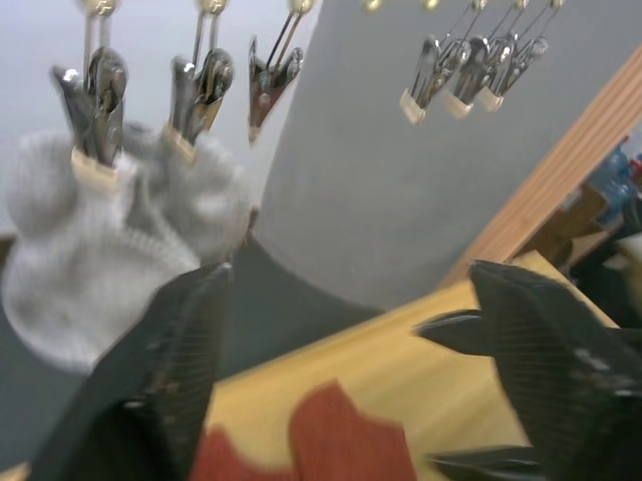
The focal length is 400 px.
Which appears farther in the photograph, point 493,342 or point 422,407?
point 422,407

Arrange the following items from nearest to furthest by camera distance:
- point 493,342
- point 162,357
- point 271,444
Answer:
point 162,357
point 493,342
point 271,444

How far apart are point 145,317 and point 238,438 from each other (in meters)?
0.207

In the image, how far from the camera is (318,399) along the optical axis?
0.283m

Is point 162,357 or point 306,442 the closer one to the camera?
point 162,357

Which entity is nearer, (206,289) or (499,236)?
(206,289)

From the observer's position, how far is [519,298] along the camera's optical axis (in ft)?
0.258

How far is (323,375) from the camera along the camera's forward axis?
0.980 ft

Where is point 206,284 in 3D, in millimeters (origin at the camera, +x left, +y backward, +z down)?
(24, -85, 10)

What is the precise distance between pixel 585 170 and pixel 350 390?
0.356 m

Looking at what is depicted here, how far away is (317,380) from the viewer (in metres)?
0.294

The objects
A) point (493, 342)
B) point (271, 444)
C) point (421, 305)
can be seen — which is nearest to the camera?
point (493, 342)

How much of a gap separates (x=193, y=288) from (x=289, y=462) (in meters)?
0.211

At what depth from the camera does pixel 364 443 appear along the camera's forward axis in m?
0.272

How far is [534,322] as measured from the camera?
0.073 meters

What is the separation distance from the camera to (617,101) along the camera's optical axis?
395 millimetres

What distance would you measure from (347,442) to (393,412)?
48mm

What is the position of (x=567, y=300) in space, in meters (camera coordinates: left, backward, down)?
(-0.048, -0.075, 0.012)

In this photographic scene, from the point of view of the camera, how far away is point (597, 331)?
6.7 cm

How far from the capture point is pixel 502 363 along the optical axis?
86 millimetres

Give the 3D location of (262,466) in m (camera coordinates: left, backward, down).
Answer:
(0.034, -0.240, 0.140)

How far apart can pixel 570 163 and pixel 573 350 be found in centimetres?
45.9

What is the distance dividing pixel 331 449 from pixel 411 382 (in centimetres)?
9.3
